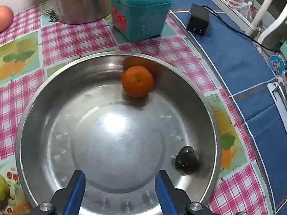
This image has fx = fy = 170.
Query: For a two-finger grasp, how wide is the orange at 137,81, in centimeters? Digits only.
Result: 4.0
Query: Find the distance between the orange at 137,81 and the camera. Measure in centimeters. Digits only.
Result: 19.4
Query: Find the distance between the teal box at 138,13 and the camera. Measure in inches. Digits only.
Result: 7.6
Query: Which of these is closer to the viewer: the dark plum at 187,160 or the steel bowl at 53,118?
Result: dark plum
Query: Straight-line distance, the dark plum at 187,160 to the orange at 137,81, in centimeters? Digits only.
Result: 10.8
